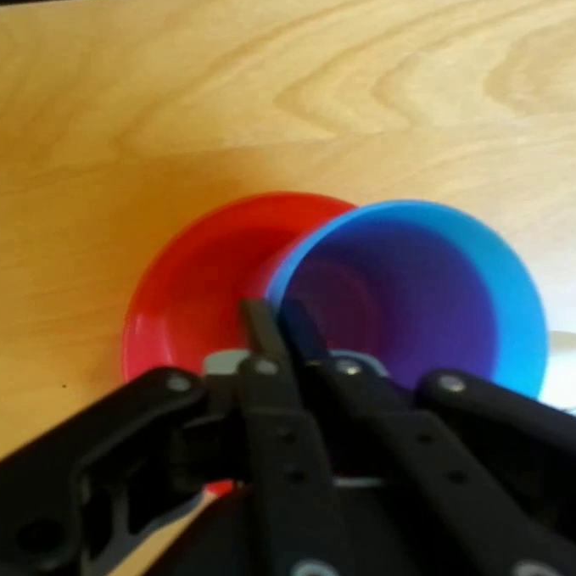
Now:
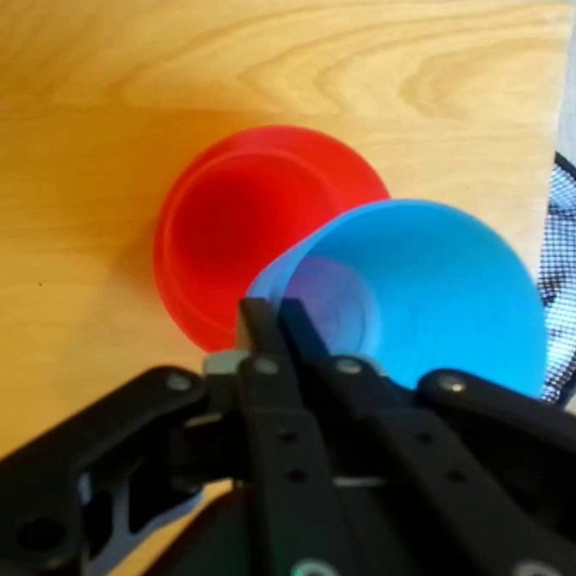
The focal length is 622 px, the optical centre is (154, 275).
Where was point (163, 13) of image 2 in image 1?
[172, 38]
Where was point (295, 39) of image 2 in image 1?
[342, 43]
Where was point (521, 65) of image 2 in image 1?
out of view
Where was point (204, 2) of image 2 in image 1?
[222, 16]
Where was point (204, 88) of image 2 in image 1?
[235, 121]
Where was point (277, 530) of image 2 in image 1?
on the gripper
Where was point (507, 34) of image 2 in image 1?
out of view
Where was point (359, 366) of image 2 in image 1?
on the gripper
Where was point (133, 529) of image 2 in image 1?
on the gripper
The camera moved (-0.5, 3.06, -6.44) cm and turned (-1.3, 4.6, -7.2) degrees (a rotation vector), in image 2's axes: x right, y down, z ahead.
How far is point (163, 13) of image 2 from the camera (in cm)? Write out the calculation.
In image 1: (172, 38)
Lens distortion: small
With the camera's turn undone = (172, 38) rotated by (1.3, -4.6, 7.2) degrees = (153, 23)
Parallax in x = 153 - 163 = -10 px
Pixels from centre = 153 - 154 = -1 px
Depth = (focal length * move right - pixels from centre * move ahead) / parallax = (622 * (-0.5) - (-1) * (-6.44)) / (-10) = (-311 - 6.44) / (-10) = -317.44 / (-10) = 31.7 cm
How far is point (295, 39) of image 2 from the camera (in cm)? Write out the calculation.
In image 1: (342, 43)
Lens distortion: small
With the camera's turn undone = (342, 43) rotated by (1.3, -4.6, 7.2) degrees = (318, 54)
Parallax in x = 318 - 295 = 23 px
Pixels from centre = 318 - 154 = 164 px
Depth = (focal length * move right - pixels from centre * move ahead) / parallax = (622 * (-0.5) - 164 * (-6.44)) / 23 = (-311 - (-1056.16)) / 23 = 745.16 / 23 = 32.4 cm
